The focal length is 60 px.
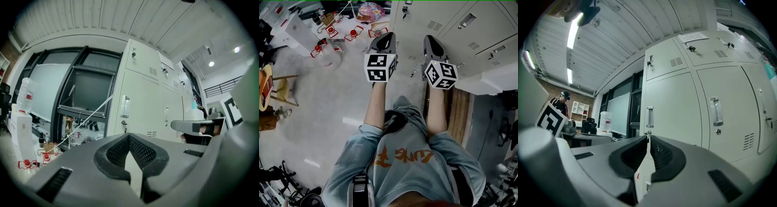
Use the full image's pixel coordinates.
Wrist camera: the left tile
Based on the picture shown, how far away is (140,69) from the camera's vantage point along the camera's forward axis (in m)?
0.375

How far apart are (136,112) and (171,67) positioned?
66.5 centimetres

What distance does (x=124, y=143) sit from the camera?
88 mm

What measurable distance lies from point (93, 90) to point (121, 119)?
3.480 ft

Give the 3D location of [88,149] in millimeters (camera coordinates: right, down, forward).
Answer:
(-46, 52, 51)

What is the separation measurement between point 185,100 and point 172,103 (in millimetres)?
276

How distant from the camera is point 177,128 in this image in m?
0.118

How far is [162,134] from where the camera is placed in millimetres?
332

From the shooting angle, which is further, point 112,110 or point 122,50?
point 122,50

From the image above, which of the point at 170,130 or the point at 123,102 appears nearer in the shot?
the point at 123,102

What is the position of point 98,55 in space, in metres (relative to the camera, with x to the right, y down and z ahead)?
(-0.793, -1.196, 1.202)

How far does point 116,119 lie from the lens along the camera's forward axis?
0.266m

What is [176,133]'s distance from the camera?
381 millimetres

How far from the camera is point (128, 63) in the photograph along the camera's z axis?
1.163ft

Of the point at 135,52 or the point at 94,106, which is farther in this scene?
the point at 94,106

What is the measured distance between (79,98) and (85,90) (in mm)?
192

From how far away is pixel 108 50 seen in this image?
117.3 centimetres
